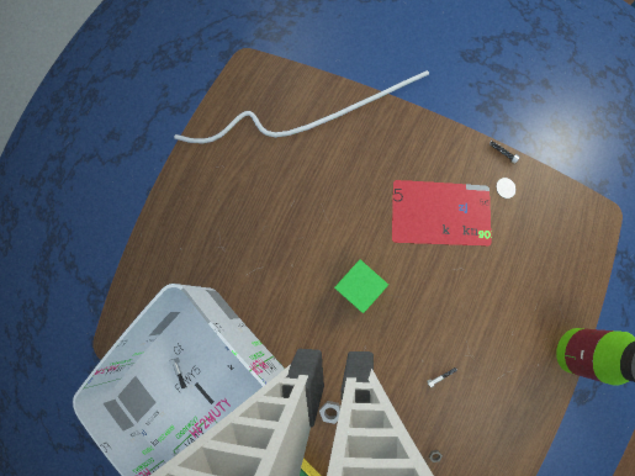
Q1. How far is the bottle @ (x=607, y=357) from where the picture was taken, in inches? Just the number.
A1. 7.3

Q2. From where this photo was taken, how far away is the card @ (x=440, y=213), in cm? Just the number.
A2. 28.9

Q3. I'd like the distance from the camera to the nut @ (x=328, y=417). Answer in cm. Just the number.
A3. 26.9

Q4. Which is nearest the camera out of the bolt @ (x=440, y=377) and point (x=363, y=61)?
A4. bolt @ (x=440, y=377)

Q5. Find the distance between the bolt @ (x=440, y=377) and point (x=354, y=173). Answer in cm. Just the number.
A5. 18.6

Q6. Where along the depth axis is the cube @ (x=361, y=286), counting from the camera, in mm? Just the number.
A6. 260

